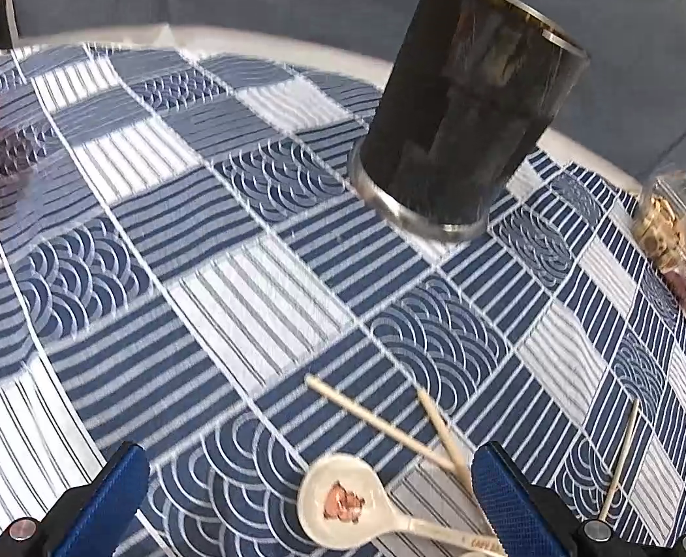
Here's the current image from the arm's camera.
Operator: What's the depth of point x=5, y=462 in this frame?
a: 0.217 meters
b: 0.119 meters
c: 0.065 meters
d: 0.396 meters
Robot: b
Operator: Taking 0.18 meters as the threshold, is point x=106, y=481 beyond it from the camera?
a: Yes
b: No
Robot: b
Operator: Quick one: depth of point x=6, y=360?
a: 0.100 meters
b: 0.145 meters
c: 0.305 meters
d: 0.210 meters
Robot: b
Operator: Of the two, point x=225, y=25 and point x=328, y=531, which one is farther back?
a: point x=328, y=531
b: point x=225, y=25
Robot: b
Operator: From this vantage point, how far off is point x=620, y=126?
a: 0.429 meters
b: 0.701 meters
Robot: a
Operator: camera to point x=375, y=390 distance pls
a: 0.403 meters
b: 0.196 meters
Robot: b
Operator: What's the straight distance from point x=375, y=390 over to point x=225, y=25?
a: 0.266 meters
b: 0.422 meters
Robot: b
